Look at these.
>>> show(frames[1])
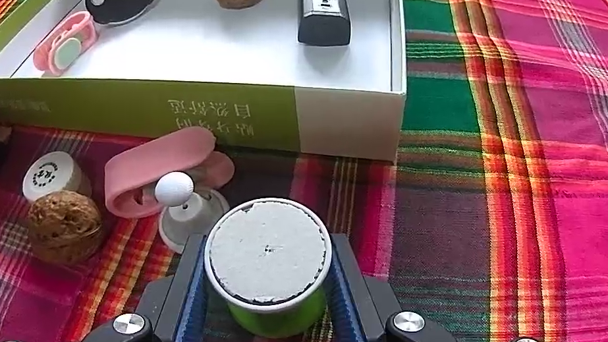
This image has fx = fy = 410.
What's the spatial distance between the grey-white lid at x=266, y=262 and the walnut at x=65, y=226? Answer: 7.4 centimeters.
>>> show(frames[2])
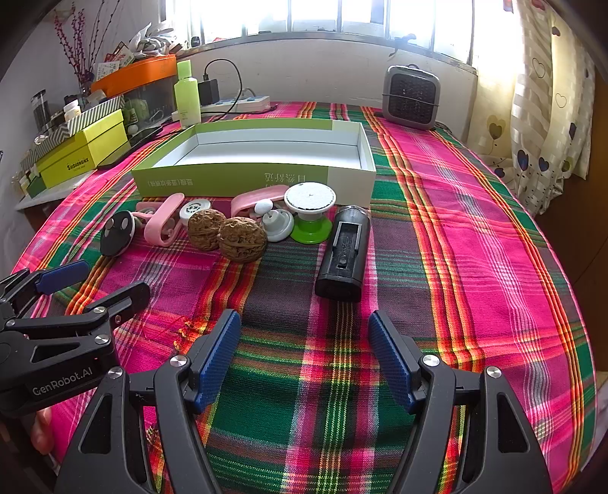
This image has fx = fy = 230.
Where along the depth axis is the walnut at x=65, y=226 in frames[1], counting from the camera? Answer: 12.9 centimeters.
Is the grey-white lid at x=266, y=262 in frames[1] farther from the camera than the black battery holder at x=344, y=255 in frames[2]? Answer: No.
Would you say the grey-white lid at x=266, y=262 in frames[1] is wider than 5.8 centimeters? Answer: No.
